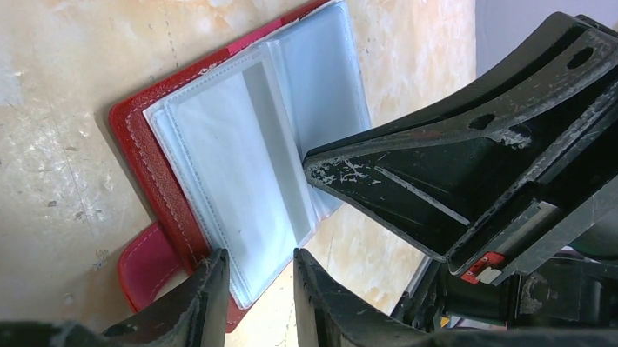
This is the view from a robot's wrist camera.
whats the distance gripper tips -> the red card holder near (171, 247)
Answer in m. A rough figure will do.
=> The red card holder is 0.04 m away.
